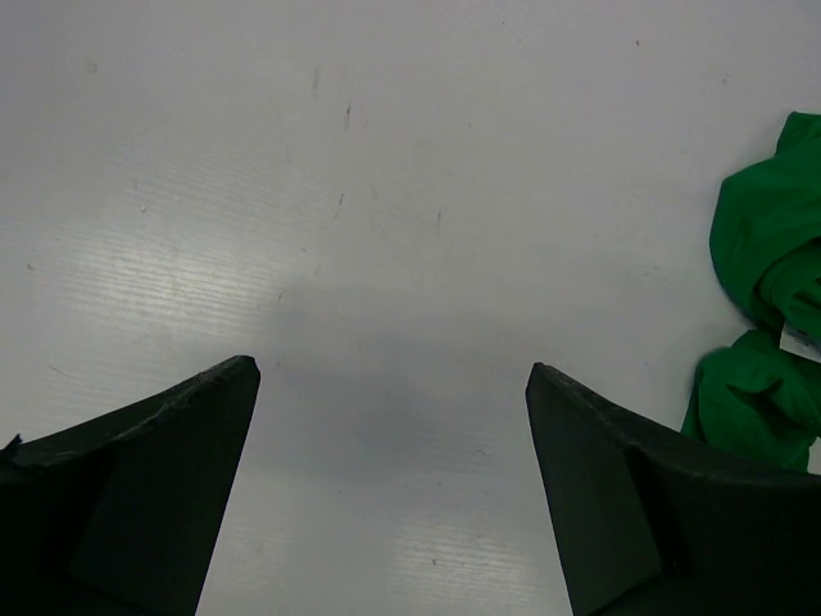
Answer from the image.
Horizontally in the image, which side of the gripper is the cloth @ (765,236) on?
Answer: Right
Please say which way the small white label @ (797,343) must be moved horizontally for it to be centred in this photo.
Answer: Left
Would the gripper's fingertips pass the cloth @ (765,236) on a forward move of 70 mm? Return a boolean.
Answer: False
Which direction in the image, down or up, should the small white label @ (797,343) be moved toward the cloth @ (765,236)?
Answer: Up
